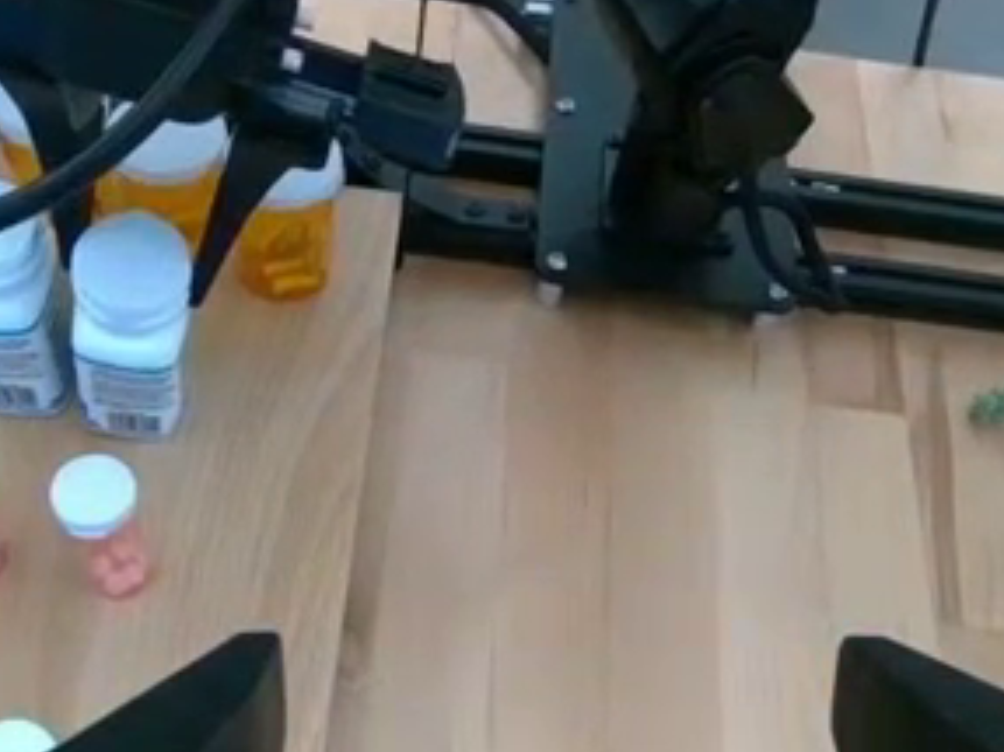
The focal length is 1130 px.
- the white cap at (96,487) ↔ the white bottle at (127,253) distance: 8 cm.
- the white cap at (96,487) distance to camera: 36 cm.
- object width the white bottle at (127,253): 4 cm.
